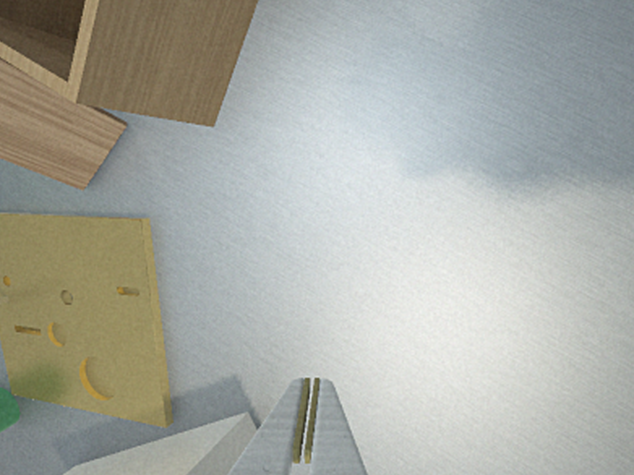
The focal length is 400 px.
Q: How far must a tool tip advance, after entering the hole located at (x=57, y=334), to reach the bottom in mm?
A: 4
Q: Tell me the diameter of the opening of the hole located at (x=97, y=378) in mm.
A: 41
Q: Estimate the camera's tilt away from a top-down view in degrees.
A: 24
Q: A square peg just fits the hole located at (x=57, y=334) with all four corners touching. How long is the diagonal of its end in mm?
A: 22
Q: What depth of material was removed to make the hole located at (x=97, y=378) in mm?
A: 5
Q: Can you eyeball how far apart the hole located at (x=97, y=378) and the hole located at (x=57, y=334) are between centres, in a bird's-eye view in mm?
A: 52
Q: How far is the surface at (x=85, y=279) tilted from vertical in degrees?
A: 90
